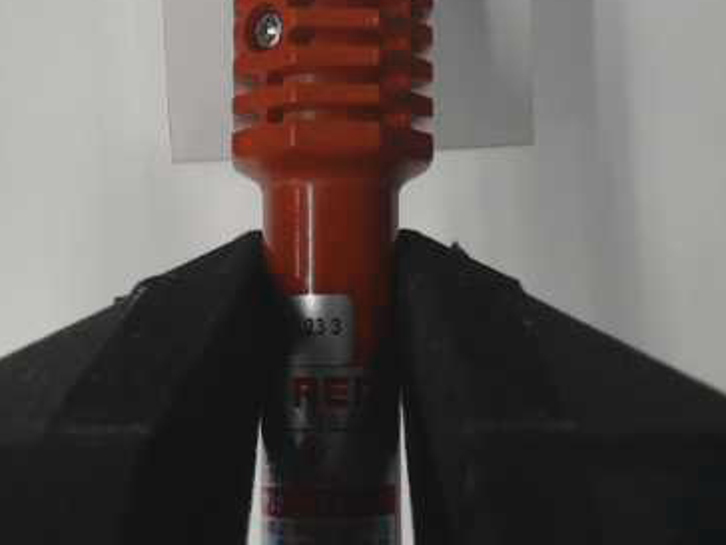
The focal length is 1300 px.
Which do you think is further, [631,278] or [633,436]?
[631,278]

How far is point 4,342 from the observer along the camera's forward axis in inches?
8.27

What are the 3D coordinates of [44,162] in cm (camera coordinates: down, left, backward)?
(-1.8, 5.1, -20.6)

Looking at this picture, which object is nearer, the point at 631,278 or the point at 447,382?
the point at 447,382

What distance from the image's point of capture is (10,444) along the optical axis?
81mm

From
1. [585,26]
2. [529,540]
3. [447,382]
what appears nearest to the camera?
[529,540]

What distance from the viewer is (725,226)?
218mm

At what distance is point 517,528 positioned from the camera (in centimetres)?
7.5

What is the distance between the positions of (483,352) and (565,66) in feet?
0.39

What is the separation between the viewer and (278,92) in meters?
0.15

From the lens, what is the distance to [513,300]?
11.7cm

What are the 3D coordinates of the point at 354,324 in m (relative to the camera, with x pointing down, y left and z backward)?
(0.006, 0.001, -0.149)

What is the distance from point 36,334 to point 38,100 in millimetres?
38

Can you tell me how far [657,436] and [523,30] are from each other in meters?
0.12

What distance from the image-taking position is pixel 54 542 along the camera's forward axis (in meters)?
0.07

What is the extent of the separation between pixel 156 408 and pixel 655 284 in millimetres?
145

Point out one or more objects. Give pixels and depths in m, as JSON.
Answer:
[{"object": "red collar", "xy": [332, 70], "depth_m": 0.148}]

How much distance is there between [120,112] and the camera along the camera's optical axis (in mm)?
206
